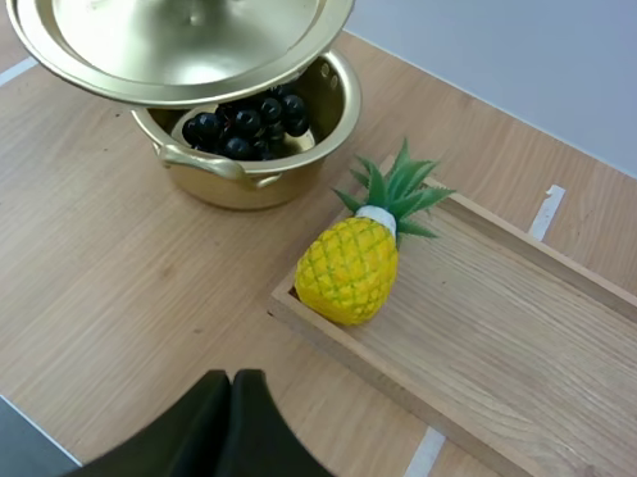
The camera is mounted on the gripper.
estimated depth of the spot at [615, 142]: 17.9 in
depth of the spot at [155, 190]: 15.0 in
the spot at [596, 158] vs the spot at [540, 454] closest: the spot at [540, 454]
